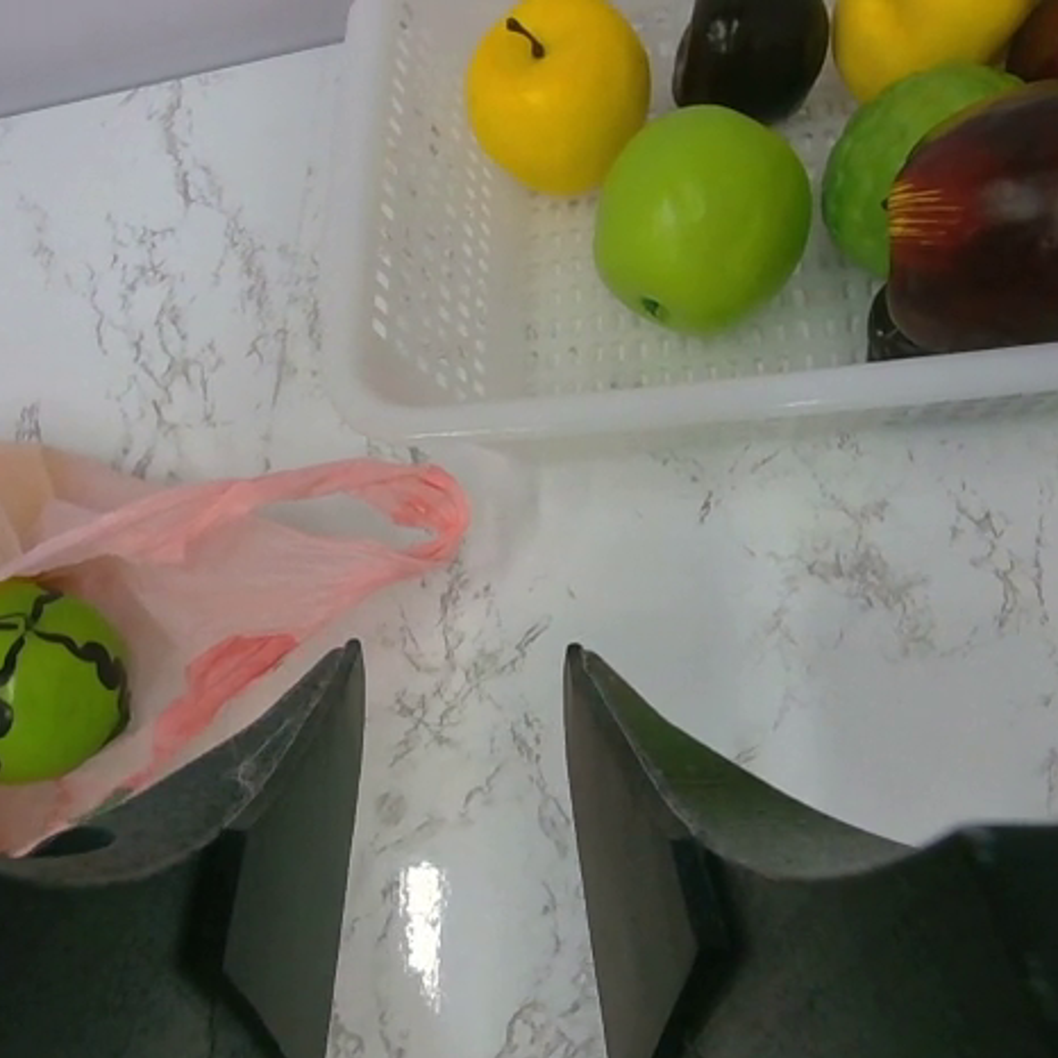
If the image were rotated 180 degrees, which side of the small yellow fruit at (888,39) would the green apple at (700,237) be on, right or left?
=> right
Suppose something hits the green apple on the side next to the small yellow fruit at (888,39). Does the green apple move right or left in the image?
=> left
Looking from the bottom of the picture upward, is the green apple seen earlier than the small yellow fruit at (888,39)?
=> yes
